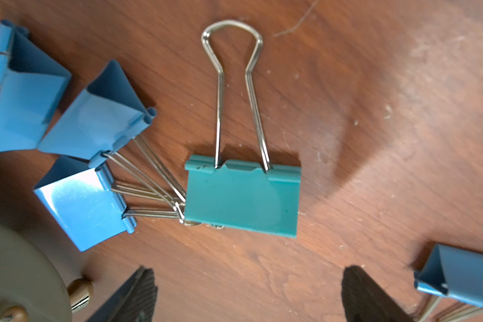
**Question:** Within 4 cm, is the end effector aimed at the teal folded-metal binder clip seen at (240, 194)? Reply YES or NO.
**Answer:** YES

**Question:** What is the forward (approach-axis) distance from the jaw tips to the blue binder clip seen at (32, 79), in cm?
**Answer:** 3.1 cm

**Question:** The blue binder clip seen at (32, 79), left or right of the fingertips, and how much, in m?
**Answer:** left by 0.084 m

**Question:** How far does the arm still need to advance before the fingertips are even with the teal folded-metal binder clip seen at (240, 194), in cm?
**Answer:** 2.4 cm

